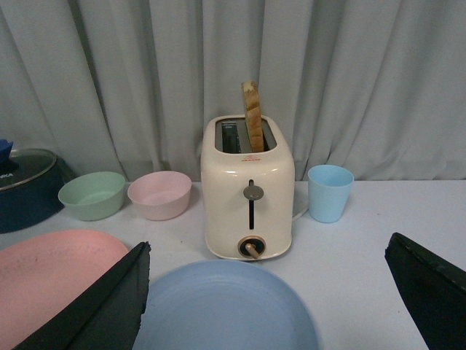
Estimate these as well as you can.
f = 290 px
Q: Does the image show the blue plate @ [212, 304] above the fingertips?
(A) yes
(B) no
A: (B)
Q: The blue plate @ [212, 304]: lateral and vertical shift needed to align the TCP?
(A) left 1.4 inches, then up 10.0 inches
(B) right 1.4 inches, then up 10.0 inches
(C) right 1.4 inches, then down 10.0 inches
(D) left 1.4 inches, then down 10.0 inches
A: (D)
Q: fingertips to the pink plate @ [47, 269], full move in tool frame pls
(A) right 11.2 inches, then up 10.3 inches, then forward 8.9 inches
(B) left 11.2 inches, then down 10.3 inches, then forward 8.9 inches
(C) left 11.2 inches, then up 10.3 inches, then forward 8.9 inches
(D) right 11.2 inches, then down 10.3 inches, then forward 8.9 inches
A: (B)
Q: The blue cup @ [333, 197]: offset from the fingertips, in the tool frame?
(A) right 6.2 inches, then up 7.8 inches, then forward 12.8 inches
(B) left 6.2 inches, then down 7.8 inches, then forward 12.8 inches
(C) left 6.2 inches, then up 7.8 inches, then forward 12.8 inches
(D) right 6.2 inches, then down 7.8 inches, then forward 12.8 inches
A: (D)
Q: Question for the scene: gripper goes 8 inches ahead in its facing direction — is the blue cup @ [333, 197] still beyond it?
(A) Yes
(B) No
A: (A)
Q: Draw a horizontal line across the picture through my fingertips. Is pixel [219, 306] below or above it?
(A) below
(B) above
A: (A)
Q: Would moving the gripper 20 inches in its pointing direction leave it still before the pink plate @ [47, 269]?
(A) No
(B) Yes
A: (A)
